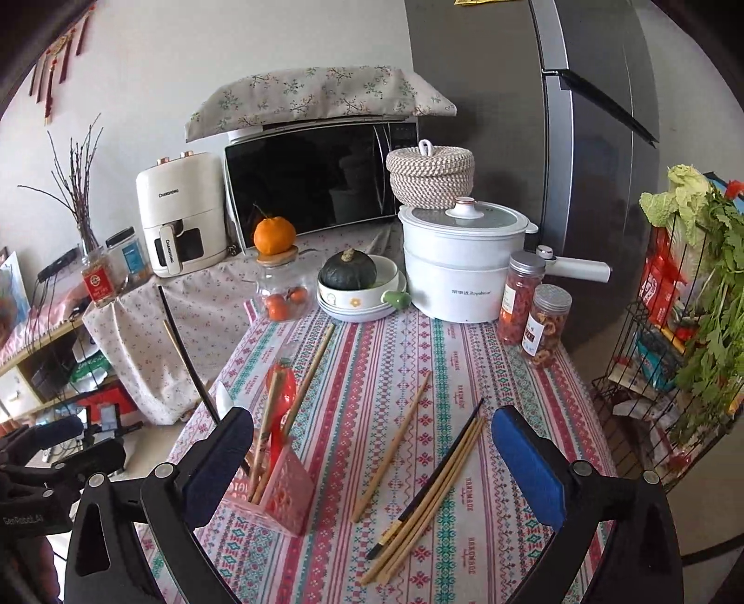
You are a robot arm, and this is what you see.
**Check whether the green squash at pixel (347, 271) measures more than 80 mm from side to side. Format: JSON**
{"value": true}

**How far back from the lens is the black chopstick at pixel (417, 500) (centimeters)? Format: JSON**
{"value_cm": 25.3}

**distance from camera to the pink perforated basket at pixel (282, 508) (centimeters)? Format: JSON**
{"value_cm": 20.5}

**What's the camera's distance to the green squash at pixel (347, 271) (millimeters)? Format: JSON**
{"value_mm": 485}

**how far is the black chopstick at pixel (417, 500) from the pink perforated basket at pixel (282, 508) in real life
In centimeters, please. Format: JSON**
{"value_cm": 13.4}

